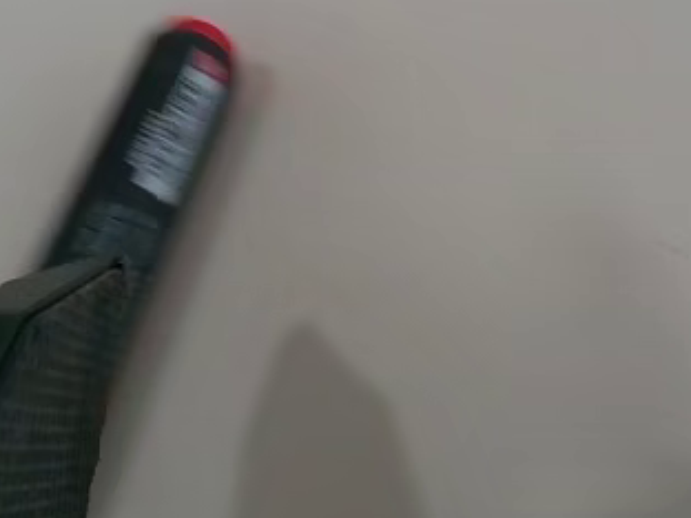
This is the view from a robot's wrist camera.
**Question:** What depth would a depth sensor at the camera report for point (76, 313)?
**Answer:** 8.5cm.

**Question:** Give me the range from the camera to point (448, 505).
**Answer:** 12.6cm.

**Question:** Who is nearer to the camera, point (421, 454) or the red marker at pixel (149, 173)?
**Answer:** Point (421, 454).

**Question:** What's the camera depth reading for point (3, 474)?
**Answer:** 6.8cm.

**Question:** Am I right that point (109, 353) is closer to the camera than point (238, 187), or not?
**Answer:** Yes.

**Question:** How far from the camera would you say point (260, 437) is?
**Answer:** 13.8cm.

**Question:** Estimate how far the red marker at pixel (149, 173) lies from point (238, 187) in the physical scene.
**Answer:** 2.0cm.

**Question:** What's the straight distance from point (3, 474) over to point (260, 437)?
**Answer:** 7.2cm.

